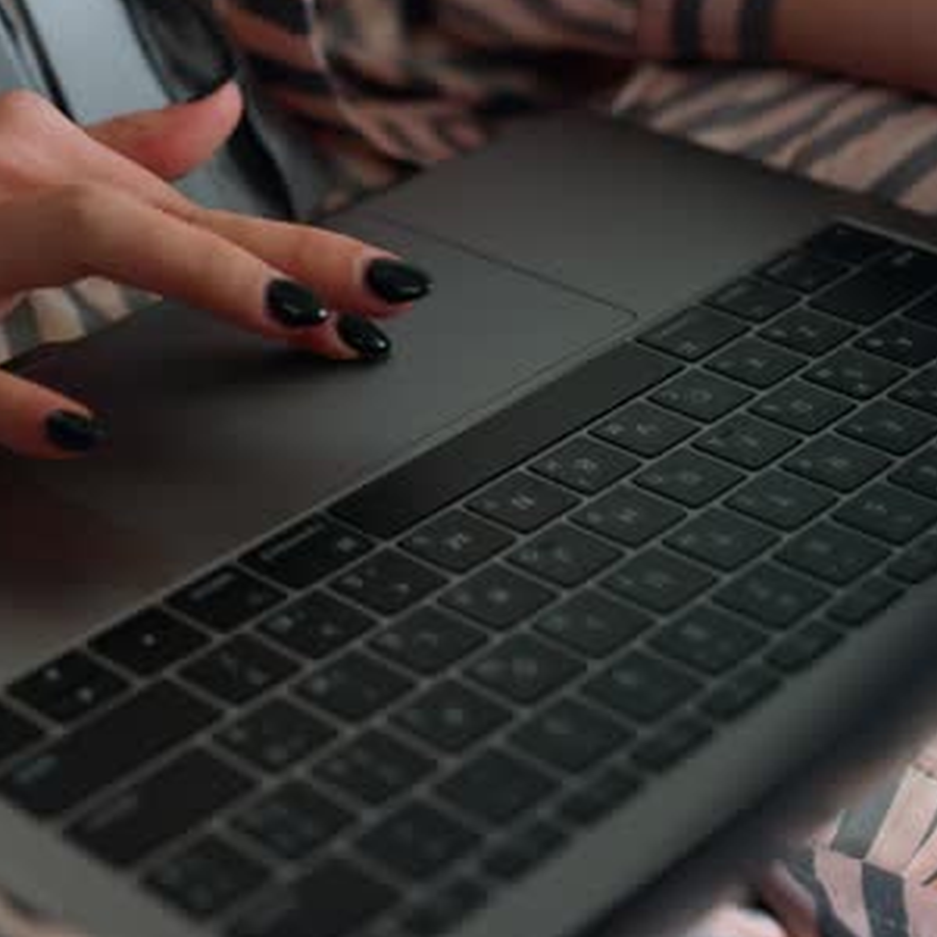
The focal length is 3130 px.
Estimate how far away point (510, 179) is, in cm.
80.0
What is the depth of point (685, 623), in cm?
63.0
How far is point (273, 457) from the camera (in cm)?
68.3
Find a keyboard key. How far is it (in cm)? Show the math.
Location: (504, 441)
Edge pixels: (348, 523), (660, 354)
Span in the image = sqrt((660 - 348)**2 + (523 - 354)**2) = 355 px
Physical span ~ 7.8 cm
Distance from the camera = focal length * physical span / span in the image = 3130 * 7.8 / 355 = 68.8 cm
